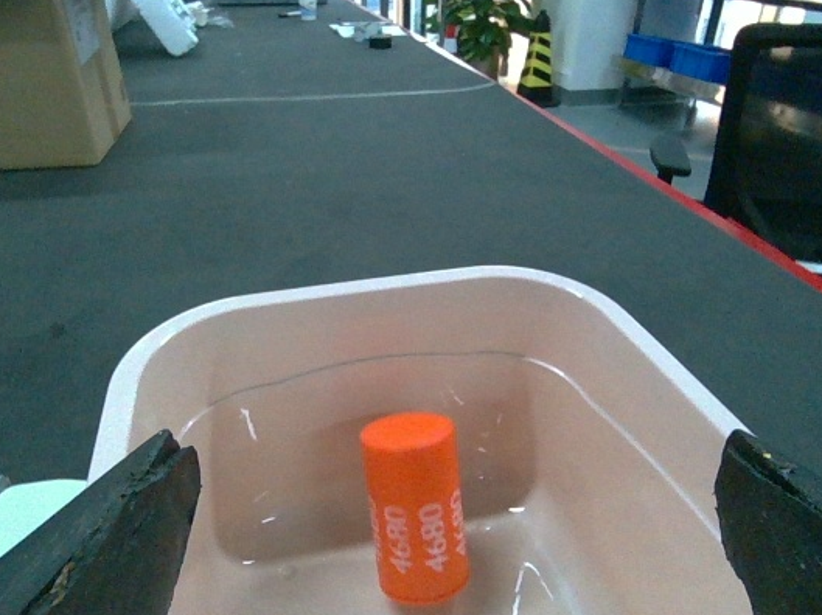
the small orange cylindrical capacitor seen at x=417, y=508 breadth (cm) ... 4.5
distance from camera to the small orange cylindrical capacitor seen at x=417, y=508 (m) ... 0.303
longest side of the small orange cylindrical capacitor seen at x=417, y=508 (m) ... 0.096
